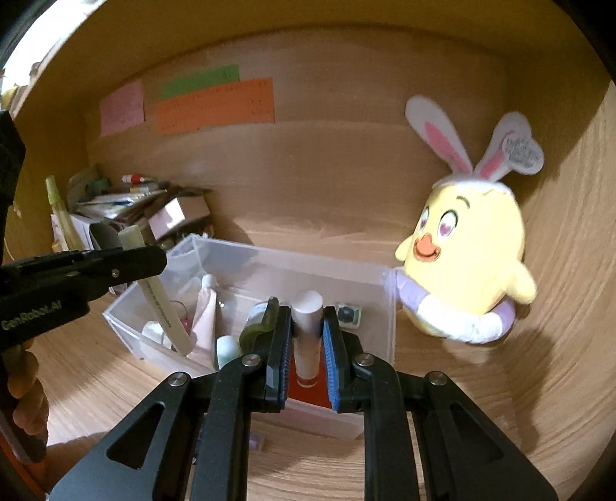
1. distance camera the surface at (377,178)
29.0 cm
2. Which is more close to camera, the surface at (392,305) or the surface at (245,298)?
the surface at (392,305)
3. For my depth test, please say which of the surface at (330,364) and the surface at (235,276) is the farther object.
the surface at (235,276)
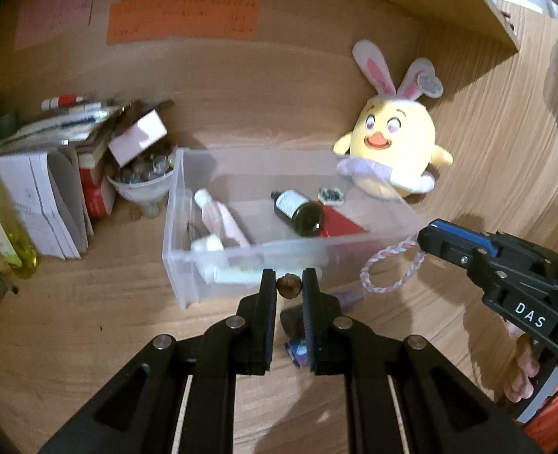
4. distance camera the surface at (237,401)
14.9 cm
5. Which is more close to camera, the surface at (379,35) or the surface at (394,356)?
the surface at (394,356)
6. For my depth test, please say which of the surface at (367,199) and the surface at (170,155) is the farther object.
the surface at (367,199)
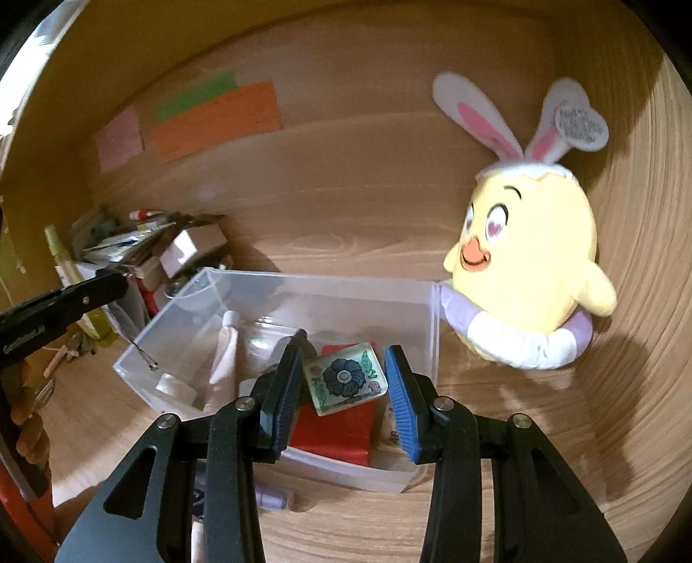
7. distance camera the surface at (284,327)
30.2 cm
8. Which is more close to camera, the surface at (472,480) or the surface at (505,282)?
the surface at (472,480)
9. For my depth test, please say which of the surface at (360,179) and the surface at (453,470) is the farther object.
the surface at (360,179)
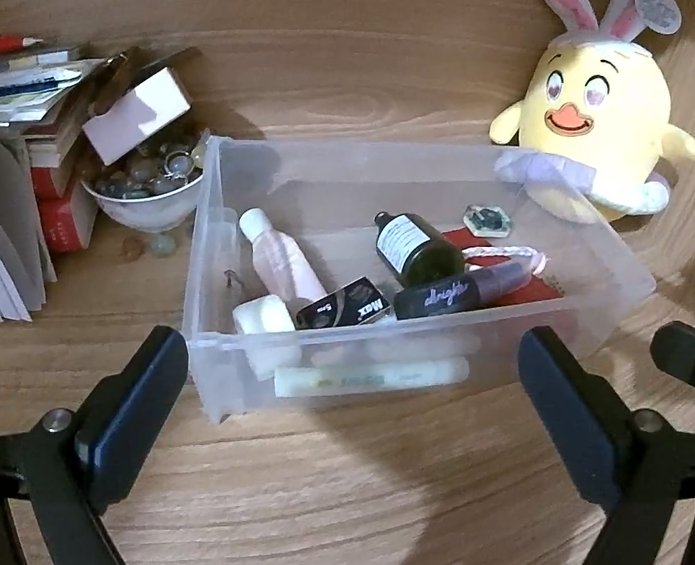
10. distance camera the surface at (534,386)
10.4 cm
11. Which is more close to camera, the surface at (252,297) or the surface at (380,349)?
the surface at (380,349)
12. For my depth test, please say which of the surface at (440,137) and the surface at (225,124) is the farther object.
the surface at (440,137)
